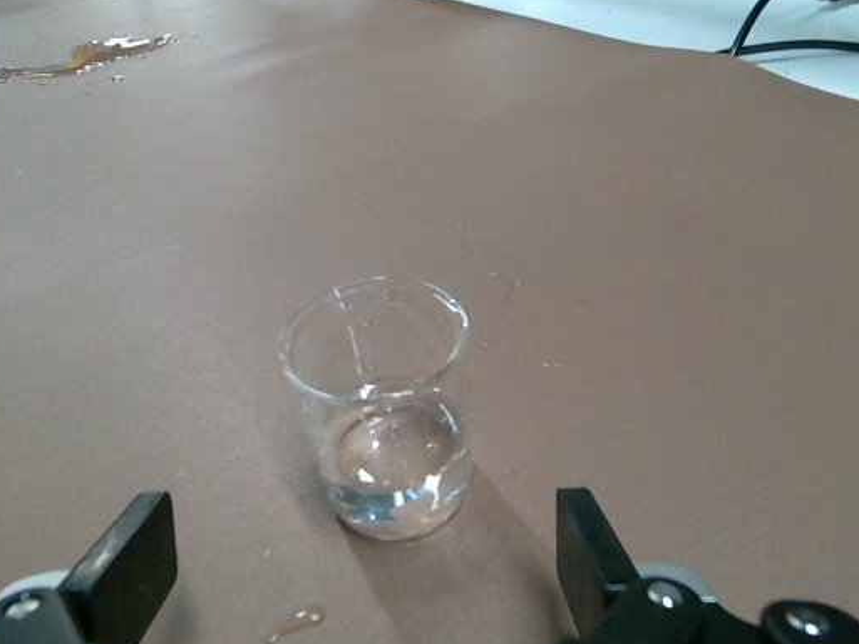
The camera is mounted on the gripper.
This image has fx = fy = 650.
fingertip plane to the cup at (370, 352)	3.3 in
wrist cam up-down from the tool axis to the cup at (370, 352)	Up by 0.6 in
